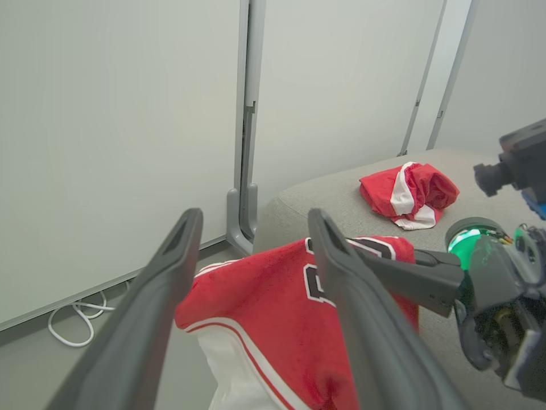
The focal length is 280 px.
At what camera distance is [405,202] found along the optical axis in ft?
1.549

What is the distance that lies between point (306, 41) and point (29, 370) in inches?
42.03

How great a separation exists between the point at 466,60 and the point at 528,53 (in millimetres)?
218

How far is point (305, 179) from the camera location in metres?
1.086

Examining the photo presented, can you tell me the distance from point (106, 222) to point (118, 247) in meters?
0.080

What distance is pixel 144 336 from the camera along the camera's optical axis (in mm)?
61

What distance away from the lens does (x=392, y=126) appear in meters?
1.371

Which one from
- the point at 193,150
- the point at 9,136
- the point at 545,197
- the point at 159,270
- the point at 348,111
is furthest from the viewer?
the point at 348,111

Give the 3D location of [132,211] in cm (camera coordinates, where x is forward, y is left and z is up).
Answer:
(66.3, 34.1, -1.6)

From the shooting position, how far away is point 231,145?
788 mm

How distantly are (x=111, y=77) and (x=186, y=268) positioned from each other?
1.945ft

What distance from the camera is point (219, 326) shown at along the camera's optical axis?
0.202 m

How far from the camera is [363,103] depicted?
1.134m

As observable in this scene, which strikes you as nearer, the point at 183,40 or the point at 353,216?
the point at 353,216

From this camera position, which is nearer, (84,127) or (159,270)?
(159,270)

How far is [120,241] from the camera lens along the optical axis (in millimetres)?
673

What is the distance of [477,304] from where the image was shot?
0.128 m

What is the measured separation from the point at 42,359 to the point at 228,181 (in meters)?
0.607

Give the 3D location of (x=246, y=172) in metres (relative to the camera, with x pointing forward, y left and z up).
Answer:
(0.870, 0.082, 0.102)

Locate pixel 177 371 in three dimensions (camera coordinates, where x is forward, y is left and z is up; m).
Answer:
(0.590, 0.203, -0.357)

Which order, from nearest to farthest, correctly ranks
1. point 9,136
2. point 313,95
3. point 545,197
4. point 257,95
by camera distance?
point 545,197
point 9,136
point 257,95
point 313,95

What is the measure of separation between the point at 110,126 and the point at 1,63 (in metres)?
0.193
